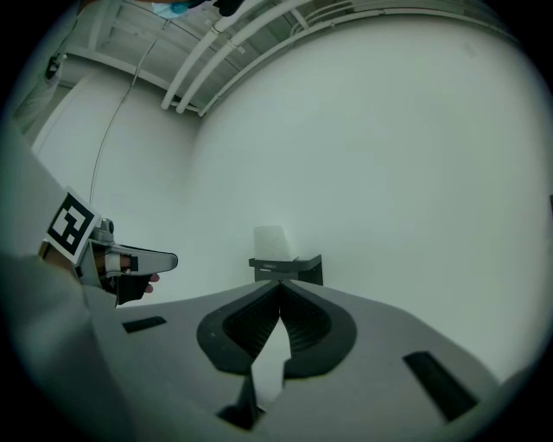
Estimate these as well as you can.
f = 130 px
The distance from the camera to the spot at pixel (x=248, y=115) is 62.6cm.
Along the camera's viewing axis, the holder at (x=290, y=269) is 27.0cm out.
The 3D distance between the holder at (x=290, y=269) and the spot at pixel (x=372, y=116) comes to 47.8cm.
